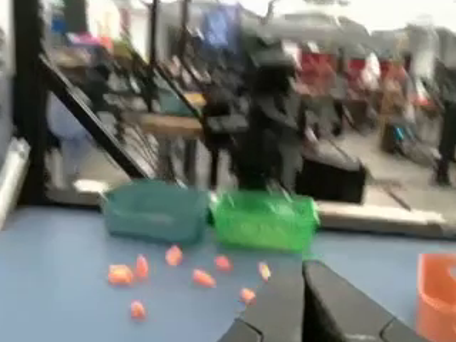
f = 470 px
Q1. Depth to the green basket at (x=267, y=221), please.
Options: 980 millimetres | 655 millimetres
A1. 655 millimetres

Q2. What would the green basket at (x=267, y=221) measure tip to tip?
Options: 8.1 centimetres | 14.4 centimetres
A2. 14.4 centimetres

